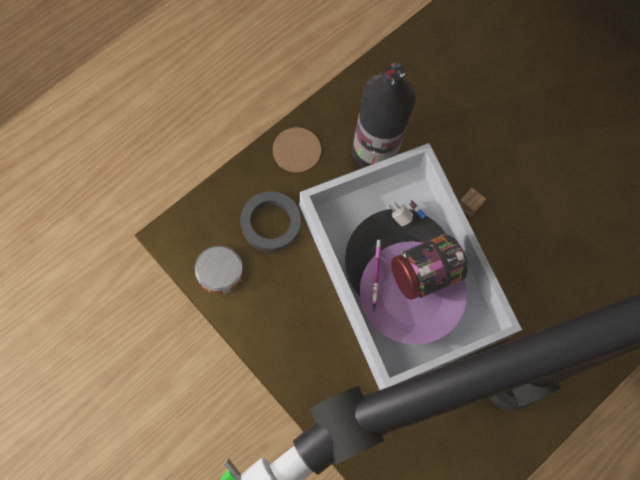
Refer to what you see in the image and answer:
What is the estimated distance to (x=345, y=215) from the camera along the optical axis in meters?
1.460

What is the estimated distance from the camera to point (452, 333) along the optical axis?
4.595ft

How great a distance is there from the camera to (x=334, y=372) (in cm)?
137.5

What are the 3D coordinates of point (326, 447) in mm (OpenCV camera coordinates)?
(8, 270, 998)

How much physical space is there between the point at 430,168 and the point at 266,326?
0.423 meters

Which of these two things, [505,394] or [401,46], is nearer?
[505,394]

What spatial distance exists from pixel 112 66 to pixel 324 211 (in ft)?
3.580

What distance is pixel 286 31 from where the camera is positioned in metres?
2.297

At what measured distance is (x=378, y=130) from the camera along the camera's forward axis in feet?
4.314

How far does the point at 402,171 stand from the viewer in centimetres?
148.3

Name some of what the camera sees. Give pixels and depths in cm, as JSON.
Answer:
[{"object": "pen", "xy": [376, 274], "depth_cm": 138.5}, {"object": "jar", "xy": [429, 267], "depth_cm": 130.2}]

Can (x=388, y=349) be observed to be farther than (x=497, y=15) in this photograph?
No

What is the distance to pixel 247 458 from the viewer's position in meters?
1.933

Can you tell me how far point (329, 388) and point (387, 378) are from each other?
0.121 metres

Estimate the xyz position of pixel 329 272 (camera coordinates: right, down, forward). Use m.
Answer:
(0.018, 0.060, 1.418)

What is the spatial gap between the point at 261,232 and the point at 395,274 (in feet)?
0.886

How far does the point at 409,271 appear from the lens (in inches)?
51.13

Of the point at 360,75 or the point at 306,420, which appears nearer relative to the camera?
the point at 306,420
